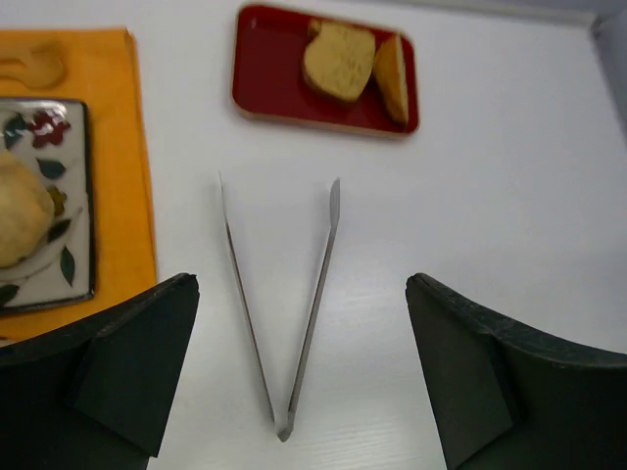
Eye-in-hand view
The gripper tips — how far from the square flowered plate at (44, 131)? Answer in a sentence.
The gap is 37.4cm.
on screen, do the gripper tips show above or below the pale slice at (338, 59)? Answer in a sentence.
The gripper tips appear below the pale slice at (338, 59) in the frame.
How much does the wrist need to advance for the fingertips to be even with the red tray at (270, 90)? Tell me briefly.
Roughly 35.6cm ahead of the tips.
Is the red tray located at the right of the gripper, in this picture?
no
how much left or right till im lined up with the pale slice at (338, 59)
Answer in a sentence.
It's 3.5cm to the right.
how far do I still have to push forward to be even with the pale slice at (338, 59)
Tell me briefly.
Close to 39.2cm.
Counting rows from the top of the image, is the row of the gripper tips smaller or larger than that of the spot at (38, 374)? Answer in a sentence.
The row number is smaller for the gripper tips.
